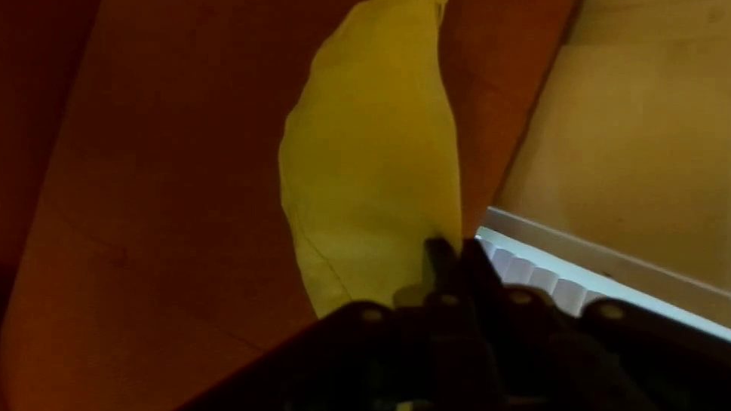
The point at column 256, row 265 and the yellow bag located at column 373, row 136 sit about 160 mm from each other.
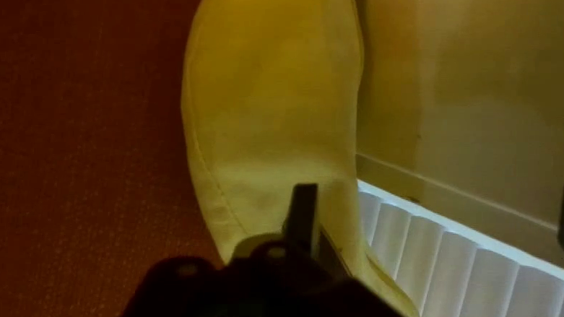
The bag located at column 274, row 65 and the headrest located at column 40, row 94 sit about 105 mm from each other.
